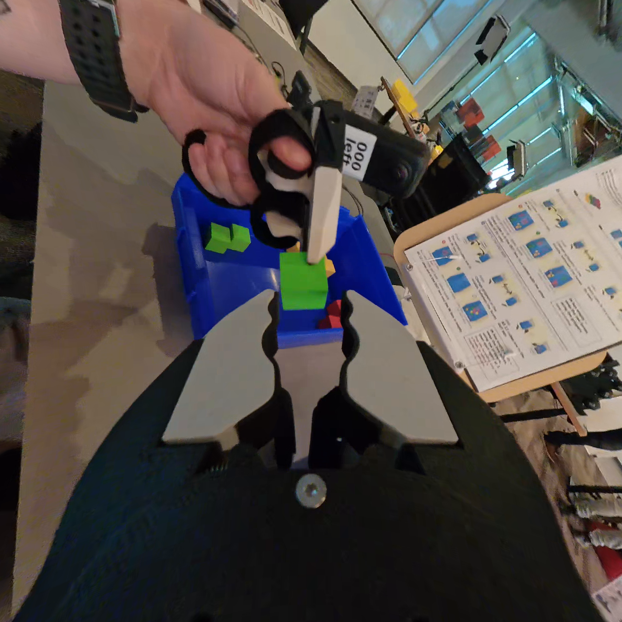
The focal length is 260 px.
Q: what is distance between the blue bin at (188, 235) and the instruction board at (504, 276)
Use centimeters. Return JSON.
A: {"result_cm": 50.7}
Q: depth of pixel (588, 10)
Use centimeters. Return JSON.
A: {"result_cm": 368.3}
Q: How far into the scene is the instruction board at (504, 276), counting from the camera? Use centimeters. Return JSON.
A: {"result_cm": 46.1}
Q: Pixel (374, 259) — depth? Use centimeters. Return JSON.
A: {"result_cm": 44.1}
